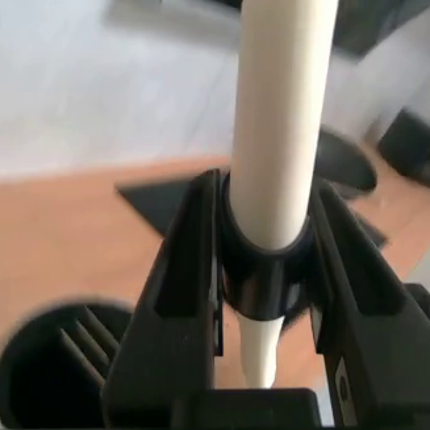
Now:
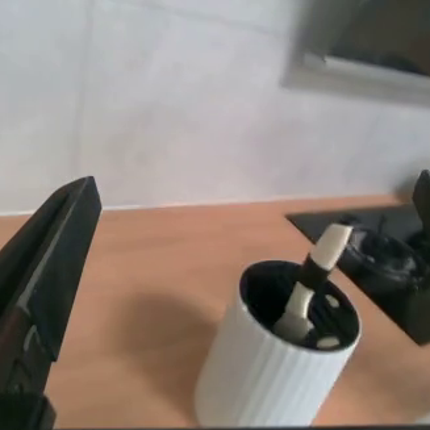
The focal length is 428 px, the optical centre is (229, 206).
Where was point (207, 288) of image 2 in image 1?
[2, 317]
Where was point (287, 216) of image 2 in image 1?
[119, 189]
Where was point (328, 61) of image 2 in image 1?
out of view
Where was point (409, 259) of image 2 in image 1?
hidden
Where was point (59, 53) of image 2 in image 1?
out of view
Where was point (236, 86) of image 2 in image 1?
[35, 15]
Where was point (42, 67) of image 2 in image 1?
out of view
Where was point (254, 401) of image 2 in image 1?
out of view
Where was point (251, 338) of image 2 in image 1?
out of view
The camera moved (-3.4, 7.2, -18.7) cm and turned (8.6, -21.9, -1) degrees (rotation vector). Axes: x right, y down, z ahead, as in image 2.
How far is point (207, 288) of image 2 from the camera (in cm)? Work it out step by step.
In image 1: (2, 317)
Lens distortion: too large to triangulate
Estimated depth ≈ 74.5 cm
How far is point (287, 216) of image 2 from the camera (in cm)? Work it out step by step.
In image 1: (119, 189)
Lens distortion: small
Corrected for the turn = (119, 189) rotated by (-8.6, 21.9, 1) degrees = (285, 253)
Shift in y = 253 − 216 = 37 px
Pixels from centre = 253 − 206 = 47 px
Depth = (focal length × move down − pixels from centre × move ahead) ÷ shift = (428 × 7.2 − 47 × (-18.7)) ÷ 37 = (3081.6 − (-878.9)) ÷ 37 = 3960.5 ÷ 37 = 107.0 cm
